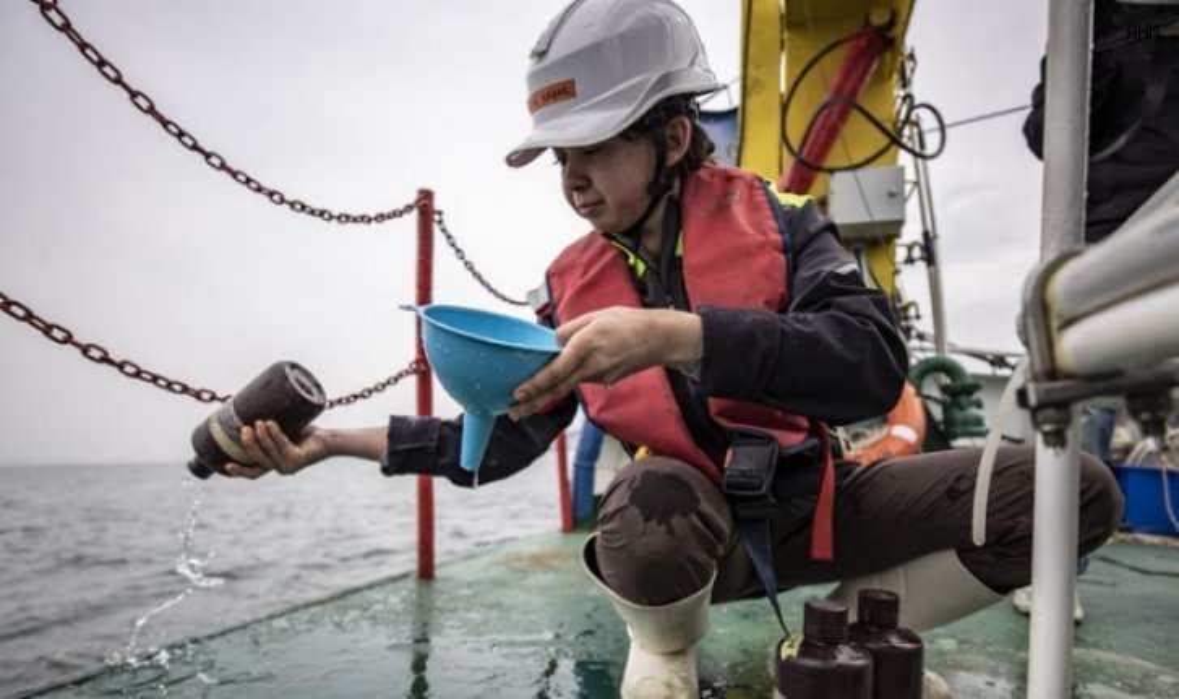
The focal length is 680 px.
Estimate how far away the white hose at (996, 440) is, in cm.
83.2
